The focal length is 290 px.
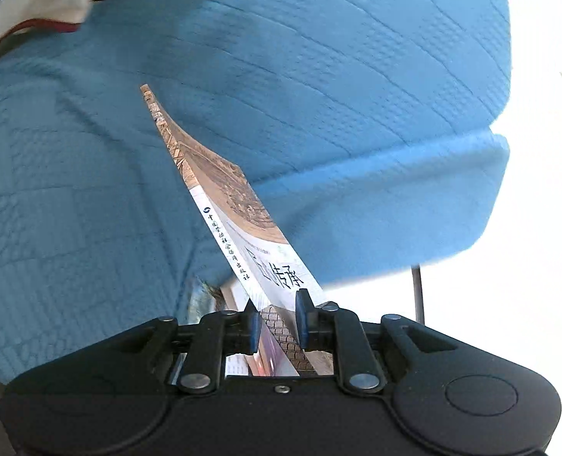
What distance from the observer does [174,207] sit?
1.193 feet

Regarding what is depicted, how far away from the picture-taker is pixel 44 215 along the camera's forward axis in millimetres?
178

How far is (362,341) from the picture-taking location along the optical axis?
0.257ft

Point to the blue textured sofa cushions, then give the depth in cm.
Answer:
(360, 100), 34.7 cm

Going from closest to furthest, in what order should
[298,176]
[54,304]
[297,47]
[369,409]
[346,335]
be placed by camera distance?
[369,409], [346,335], [54,304], [297,47], [298,176]

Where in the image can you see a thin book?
[236, 213]

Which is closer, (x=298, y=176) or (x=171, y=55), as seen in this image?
(x=171, y=55)

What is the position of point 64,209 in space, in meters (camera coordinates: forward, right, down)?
(0.200, -0.191, -0.017)

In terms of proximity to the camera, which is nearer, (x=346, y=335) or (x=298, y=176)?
(x=346, y=335)

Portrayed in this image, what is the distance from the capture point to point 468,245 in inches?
23.51

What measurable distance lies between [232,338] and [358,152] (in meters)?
0.380

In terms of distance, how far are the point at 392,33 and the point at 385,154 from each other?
0.190 m

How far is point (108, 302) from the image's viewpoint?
239 millimetres

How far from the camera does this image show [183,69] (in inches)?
12.43

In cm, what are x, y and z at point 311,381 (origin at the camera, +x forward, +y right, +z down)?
(6.2, 0.7, 3.7)

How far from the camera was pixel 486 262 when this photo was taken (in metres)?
0.672

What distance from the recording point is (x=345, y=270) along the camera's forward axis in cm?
66.3

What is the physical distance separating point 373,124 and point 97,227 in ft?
1.212

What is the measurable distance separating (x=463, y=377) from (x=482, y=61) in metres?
0.409
